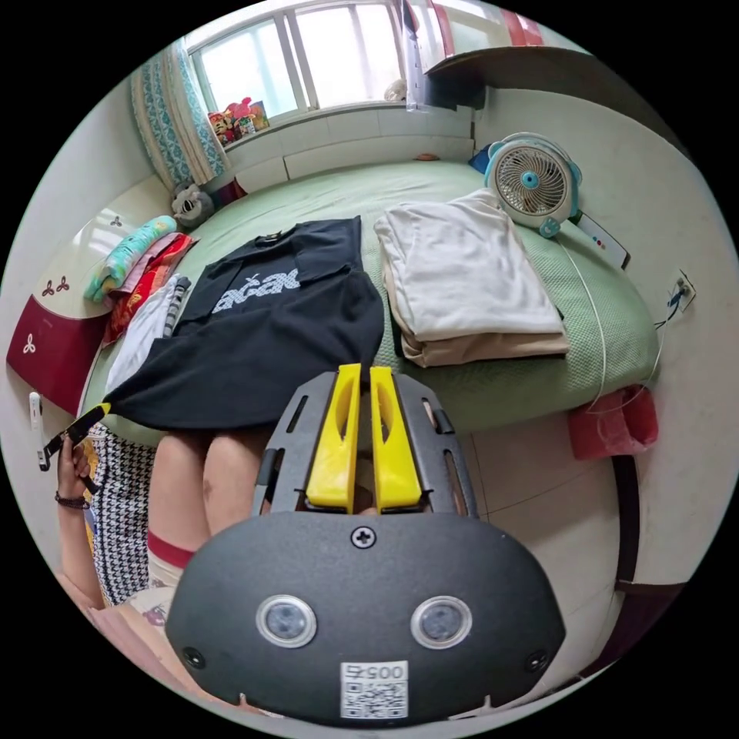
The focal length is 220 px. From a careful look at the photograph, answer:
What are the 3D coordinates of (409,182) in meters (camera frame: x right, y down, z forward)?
(0.164, -0.821, 0.700)

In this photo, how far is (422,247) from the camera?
0.291 meters

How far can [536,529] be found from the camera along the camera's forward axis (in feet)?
1.635

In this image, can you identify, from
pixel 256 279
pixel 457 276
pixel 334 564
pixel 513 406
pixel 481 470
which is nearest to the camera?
pixel 334 564

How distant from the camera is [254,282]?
1.508 feet

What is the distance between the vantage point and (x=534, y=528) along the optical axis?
1.645ft

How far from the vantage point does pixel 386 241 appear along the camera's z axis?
330 mm

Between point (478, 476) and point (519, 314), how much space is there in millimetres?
600

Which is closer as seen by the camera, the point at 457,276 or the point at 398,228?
the point at 457,276

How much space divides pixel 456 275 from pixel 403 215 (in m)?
0.176

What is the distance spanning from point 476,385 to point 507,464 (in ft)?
1.817

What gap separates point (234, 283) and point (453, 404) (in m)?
0.591

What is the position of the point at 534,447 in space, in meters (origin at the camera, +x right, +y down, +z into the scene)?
(0.602, 0.270, 0.634)

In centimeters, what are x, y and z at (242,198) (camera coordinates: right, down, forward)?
(-92.7, -125.7, 106.0)

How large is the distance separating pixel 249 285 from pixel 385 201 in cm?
52.9

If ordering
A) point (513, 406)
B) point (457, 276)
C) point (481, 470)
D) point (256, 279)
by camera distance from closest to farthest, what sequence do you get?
point (457, 276) → point (513, 406) → point (256, 279) → point (481, 470)

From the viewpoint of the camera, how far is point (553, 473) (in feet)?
1.885

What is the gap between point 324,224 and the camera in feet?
1.772

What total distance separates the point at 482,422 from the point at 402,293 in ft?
0.751

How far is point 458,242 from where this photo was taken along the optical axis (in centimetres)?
28.1

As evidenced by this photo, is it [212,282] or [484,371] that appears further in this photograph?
[212,282]

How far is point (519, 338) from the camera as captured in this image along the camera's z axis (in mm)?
236

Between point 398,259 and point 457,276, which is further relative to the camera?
point 398,259
